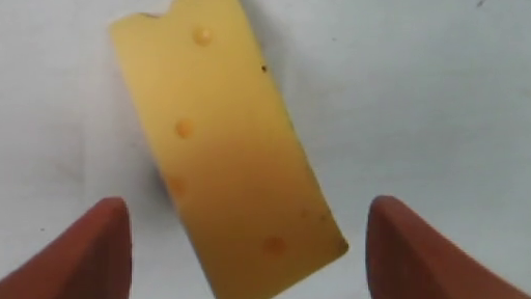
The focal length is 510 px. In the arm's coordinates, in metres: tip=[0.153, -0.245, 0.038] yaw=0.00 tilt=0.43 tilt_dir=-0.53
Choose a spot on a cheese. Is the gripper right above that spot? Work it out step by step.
Cheese: pixel (261, 228)
Going straight down, the gripper lands at: (250, 237)
Error right in the image ≈ -0.001 m
Error up in the image ≈ 0.010 m
Image right, in the arm's axes = (cos(yaw), sin(yaw)) = (cos(0.00), sin(0.00)) = (1.000, 0.000)
Image up, in the arm's axes = (-sin(yaw), cos(yaw)) = (0.000, 1.000)
Move = error right * image right + error up * image up = -0.001 * (1.000, 0.000) + 0.010 * (0.000, 1.000) = (-0.001, 0.010) m
Goal = tip + move = (0.153, -0.245) + (-0.001, 0.010) = (0.152, -0.235) m
Length of the move = sqrt((-0.001)^2 + 0.010^2) = 0.010 m
Lined up (within 0.02 m)? 0.010 < 0.02, so yes
